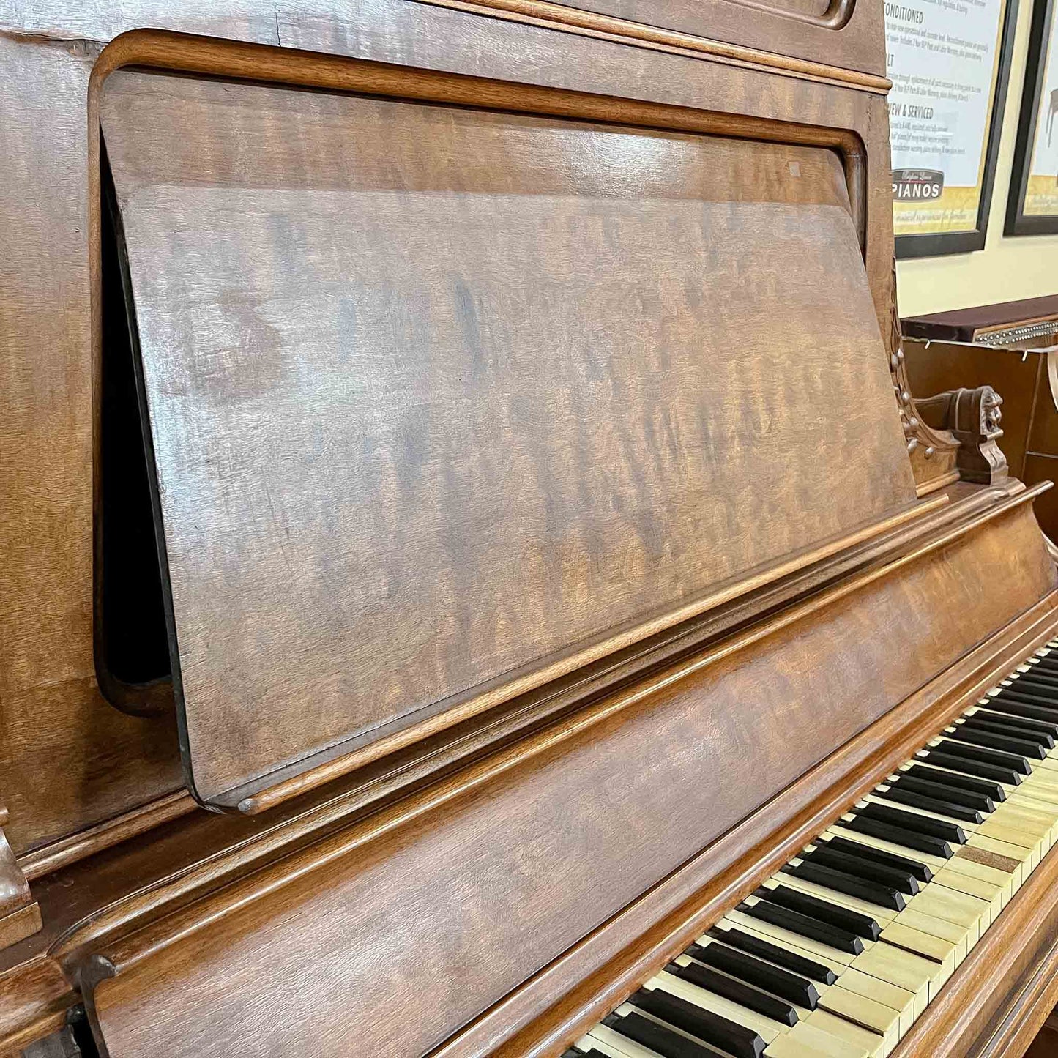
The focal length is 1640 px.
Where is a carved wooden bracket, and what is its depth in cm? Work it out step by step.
Position in the image: (970, 430)
Edge pixels: (950, 390), (998, 480)
Apparent size = sqrt((998 - 950)**2 + (480 - 390)**2) = 102 px
Actual size ~ 10.1 cm
Distance from the camera = focal length * actual size / apparent size = 1640 * 10.1 / 102 = 162.4 cm
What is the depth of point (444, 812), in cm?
97.9
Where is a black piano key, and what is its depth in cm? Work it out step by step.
Position in the image: (756, 972)
Edge pixels: (691, 945), (818, 998)
Apparent size = sqrt((818 - 691)**2 + (998 - 945)**2) = 138 px
Actual size ~ 8.6 cm
Distance from the camera = focal length * actual size / apparent size = 1640 * 8.6 / 138 = 102.2 cm
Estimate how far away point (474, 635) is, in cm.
98.5
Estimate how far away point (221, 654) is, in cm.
87.1
